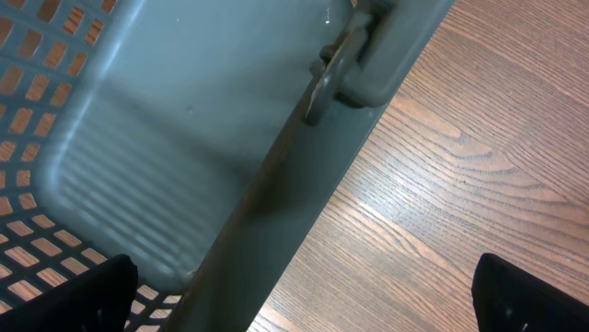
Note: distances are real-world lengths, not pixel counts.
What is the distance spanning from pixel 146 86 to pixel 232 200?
156 mm

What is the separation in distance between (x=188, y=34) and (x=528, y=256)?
1.428ft

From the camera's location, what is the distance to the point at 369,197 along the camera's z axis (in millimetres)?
331

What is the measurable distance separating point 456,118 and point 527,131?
0.246 feet

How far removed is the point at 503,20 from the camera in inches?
12.28

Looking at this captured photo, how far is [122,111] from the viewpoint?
12.91 inches

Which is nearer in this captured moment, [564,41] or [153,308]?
[153,308]

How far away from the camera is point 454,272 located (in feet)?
1.066

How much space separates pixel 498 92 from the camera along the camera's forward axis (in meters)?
0.315

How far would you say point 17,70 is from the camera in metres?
0.261

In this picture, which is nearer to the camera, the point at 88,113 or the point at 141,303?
the point at 141,303

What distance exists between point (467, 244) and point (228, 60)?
325 mm

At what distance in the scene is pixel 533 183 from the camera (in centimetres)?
31.4

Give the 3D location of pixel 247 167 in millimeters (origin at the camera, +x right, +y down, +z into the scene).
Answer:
(-51, 0, 323)

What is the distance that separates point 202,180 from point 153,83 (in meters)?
0.118

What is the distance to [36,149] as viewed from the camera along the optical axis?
31.3 centimetres

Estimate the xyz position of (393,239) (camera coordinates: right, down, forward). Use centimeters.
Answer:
(11.0, 8.0, 33.0)

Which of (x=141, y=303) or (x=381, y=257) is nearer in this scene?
(x=141, y=303)

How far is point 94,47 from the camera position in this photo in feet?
1.015

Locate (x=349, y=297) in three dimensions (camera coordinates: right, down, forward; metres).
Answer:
(0.062, 0.147, 0.338)
